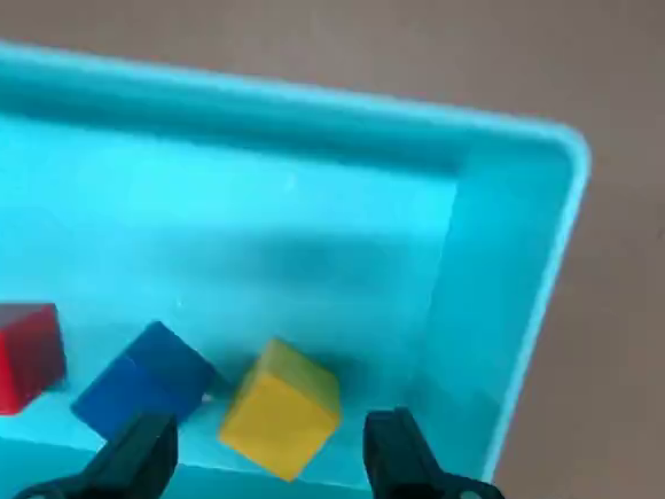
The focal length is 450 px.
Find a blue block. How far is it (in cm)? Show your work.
Location: (158, 375)
Edges: (103, 436), (190, 349)
Apparent size = sqrt((190 - 103)**2 + (436 - 349)**2) = 123 px
True size ~ 6.6 cm
Depth = focal length * true size / apparent size = 450 * 6.6 / 123 = 24.1 cm
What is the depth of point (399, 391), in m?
0.28
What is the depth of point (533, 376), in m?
0.28
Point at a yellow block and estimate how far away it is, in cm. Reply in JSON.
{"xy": [283, 413], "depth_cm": 22.7}
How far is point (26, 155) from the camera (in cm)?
24.5
